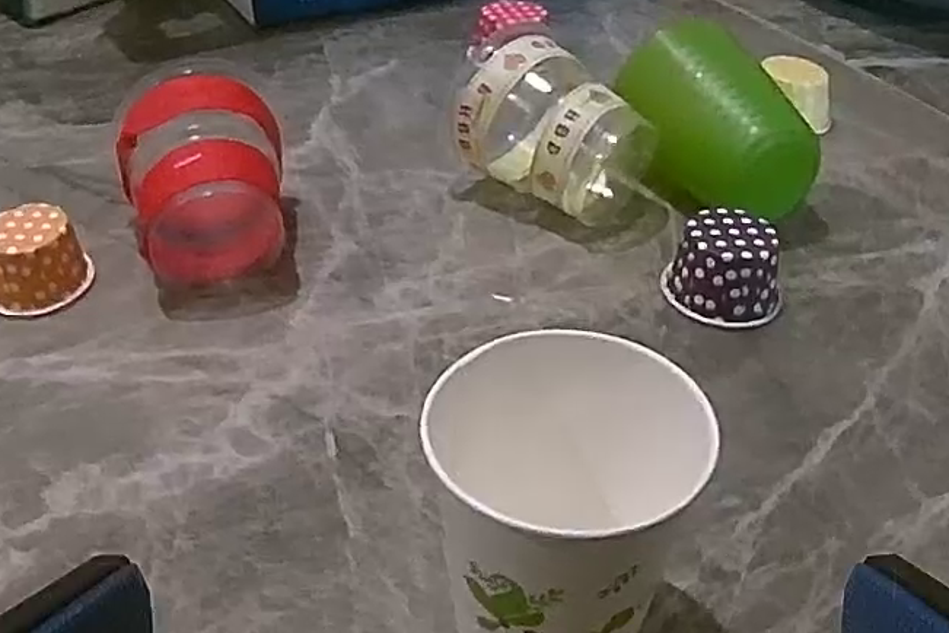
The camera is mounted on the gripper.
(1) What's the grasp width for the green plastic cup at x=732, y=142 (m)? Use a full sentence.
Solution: The width across the green plastic cup at x=732, y=142 works out to 0.069 m.
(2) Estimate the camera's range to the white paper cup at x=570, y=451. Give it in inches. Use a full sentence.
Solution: Relative to the camera, the white paper cup at x=570, y=451 sits at a depth of 11.5 in.
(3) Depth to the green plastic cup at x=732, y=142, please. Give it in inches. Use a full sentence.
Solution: From the lens, the green plastic cup at x=732, y=142 is about 17.8 in away.
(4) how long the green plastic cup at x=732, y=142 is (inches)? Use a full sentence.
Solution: Lengthwise, the green plastic cup at x=732, y=142 comes in at around 4.0 in.
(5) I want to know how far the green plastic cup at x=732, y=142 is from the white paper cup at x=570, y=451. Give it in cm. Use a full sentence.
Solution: The vector from the green plastic cup at x=732, y=142 to the white paper cup at x=570, y=451 has a length of 21.1 cm.
